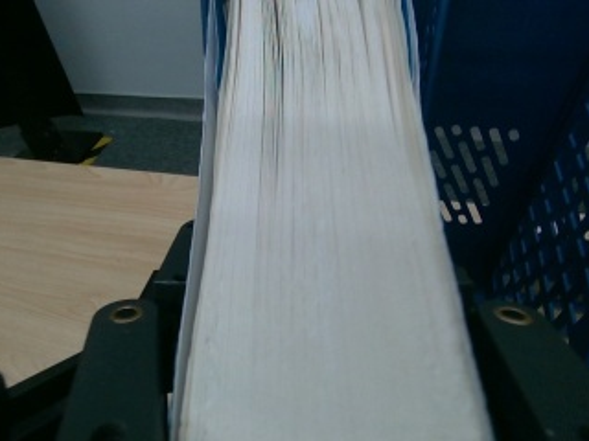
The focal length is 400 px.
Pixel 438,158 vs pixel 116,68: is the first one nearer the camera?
yes

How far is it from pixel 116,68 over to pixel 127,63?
6.3 cm

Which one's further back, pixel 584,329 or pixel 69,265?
pixel 69,265

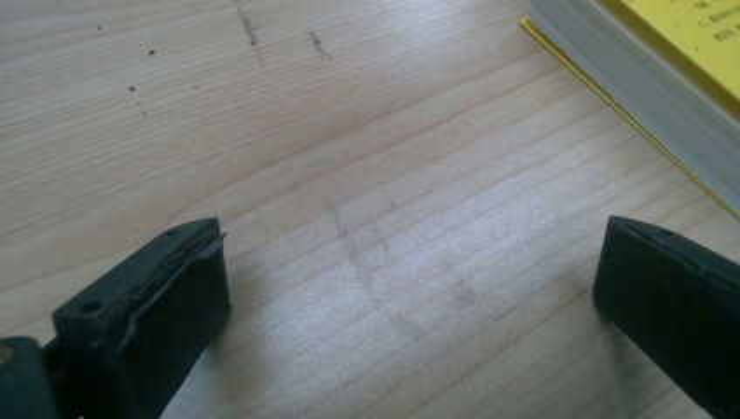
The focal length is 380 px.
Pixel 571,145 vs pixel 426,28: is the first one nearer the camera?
yes

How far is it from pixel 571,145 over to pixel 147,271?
11.8 cm

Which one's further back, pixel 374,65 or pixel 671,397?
pixel 374,65

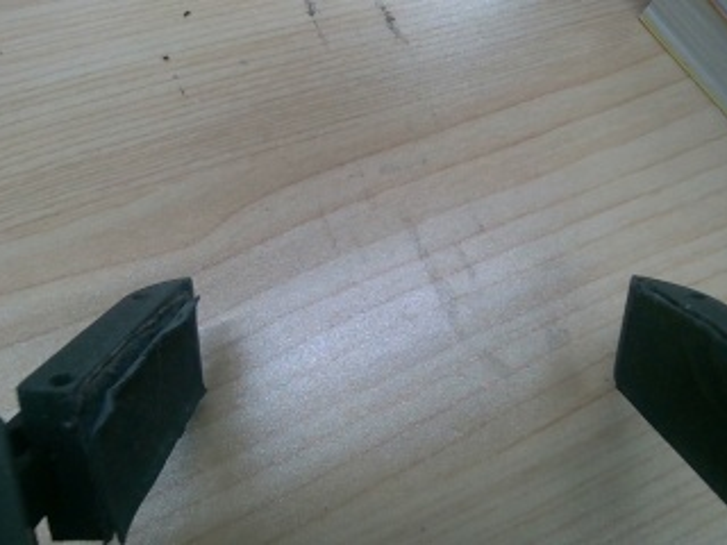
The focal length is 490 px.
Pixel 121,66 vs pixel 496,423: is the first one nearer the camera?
no

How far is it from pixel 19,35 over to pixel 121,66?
3.2 cm

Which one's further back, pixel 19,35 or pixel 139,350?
pixel 19,35

